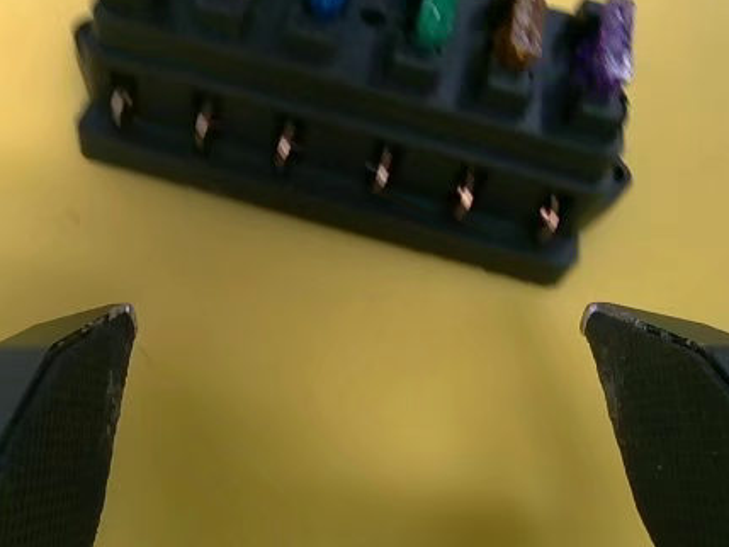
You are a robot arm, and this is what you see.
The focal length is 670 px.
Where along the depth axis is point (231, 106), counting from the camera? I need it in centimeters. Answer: 12.1 centimeters
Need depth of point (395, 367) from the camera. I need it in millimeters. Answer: 120 millimeters
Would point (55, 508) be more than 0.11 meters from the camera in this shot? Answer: No
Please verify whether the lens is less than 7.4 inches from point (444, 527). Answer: Yes
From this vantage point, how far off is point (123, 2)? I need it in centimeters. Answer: 11.1 centimeters
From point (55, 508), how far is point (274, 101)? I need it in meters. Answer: 0.076 meters
